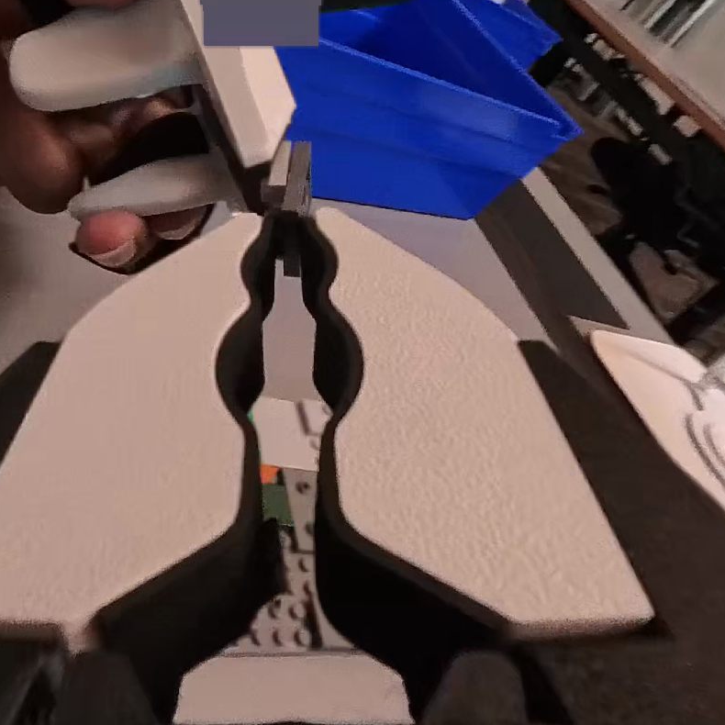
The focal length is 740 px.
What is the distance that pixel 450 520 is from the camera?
7.6 centimetres

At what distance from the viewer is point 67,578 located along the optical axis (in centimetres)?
6.8

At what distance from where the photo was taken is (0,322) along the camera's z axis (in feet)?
0.814

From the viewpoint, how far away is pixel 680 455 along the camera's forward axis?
0.510 metres

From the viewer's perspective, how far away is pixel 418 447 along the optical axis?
83mm

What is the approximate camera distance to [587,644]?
6.8cm

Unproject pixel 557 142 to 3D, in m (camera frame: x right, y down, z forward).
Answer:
(0.133, -0.157, 0.513)

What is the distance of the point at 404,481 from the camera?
7.9cm

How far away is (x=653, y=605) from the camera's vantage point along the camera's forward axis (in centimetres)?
7.1

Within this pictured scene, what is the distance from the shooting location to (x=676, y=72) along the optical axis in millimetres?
2048
